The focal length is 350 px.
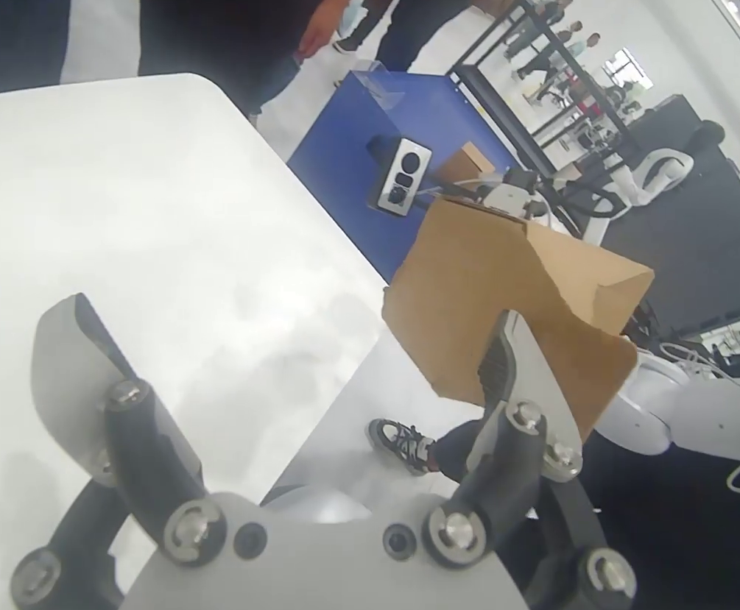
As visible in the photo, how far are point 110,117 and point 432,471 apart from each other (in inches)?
54.66

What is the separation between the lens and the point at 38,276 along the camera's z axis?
327 mm

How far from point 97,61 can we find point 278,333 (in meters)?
1.58

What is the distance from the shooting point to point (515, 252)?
0.17 metres

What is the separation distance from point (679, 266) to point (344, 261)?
4509 mm

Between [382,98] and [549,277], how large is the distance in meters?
0.68

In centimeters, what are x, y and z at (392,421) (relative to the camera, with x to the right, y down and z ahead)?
(8.6, 46.0, 141.9)

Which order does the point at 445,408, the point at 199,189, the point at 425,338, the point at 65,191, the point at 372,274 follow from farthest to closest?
the point at 445,408 > the point at 372,274 > the point at 199,189 > the point at 65,191 > the point at 425,338

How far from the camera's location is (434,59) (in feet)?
10.84

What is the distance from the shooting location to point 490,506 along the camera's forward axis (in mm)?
66

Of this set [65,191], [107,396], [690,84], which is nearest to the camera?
[107,396]

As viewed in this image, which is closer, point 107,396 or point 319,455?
point 107,396

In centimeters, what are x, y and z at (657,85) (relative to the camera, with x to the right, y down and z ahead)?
(401.6, -304.0, 492.5)

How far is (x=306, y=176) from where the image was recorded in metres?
0.82

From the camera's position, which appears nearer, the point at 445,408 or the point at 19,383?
the point at 19,383

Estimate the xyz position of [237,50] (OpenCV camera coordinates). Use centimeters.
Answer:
(-30.5, -59.4, 75.8)

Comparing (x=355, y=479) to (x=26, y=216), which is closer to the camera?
(x=26, y=216)

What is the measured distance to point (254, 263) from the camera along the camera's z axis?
1.700 ft

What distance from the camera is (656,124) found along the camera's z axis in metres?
3.03

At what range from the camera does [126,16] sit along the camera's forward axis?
1412mm

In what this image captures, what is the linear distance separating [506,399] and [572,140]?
5173mm

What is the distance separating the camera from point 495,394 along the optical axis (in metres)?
0.11

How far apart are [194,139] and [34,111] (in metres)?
0.21
